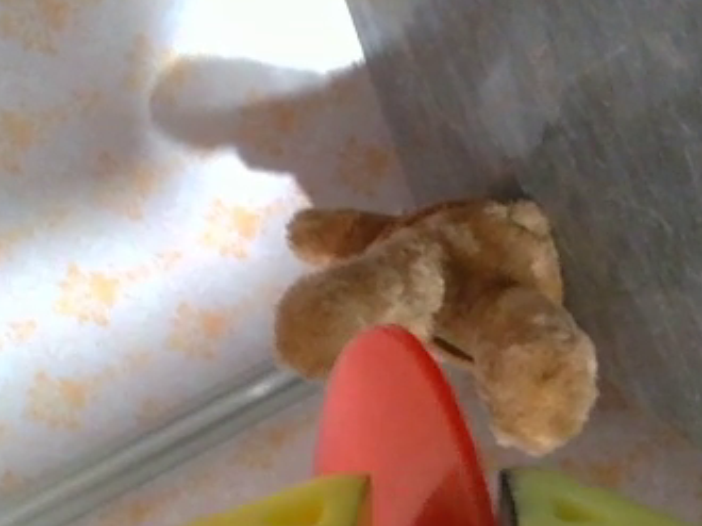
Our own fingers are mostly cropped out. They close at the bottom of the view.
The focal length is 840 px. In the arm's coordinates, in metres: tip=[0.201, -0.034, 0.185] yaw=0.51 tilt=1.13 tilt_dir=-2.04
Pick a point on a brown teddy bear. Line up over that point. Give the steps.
Brown teddy bear: at (460, 273)
Spot straight below the gripper: right of the image
Offset right in the image: about -0.172 m
Offset up in the image: about -0.324 m
Image right, in the arm's axes = (cos(yaw), sin(yaw)) = (cos(0.51), sin(0.51)) = (0.873, 0.488)
Image up, in the arm's axes = (-sin(yaw), cos(yaw)) = (-0.488, 0.873)
Move = offset right * image right + offset up * image up = -0.172 * (0.873, 0.488) + (-0.324) * (-0.488, 0.873) = (0.008, -0.367) m
Target = tip + move = (0.201, -0.034) + (0.008, -0.367) = (0.209, -0.401) m
Distance to move = sqrt(0.008^2 + (-0.367)^2) = 0.367 m
Lined up before moving (within 0.02 m)? 0.367 >= 0.02, so no
